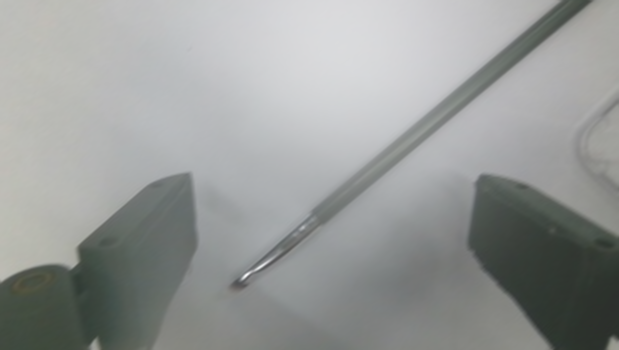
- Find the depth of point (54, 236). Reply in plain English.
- Its depth is about 11.6cm.
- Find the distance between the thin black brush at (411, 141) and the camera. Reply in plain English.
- Maybe 10.5cm.
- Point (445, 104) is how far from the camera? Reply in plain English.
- It's 10.5cm away.
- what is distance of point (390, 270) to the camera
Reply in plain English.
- That's 11.2cm.
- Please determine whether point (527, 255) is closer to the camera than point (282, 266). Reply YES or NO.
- YES.
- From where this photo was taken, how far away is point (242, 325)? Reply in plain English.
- It's about 11.6cm away.
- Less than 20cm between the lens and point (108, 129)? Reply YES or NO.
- YES.
